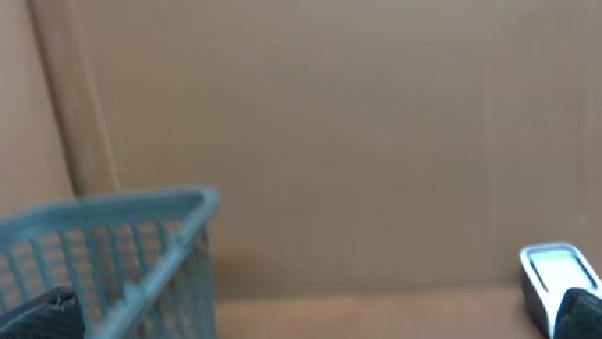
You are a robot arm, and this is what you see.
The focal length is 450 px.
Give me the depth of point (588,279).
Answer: 0.625 m
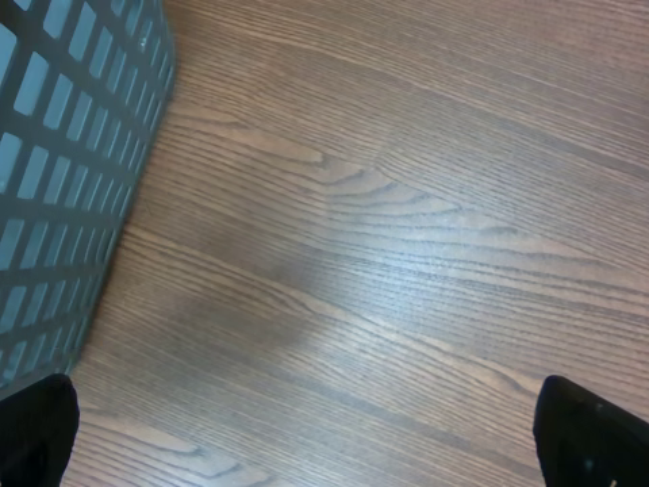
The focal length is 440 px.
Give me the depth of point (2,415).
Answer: 0.069 m
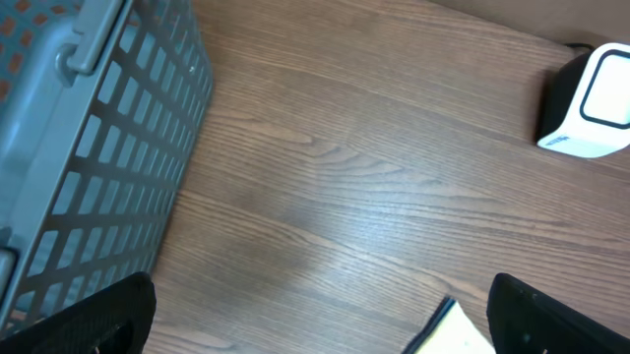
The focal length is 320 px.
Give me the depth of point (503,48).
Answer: 0.471 m
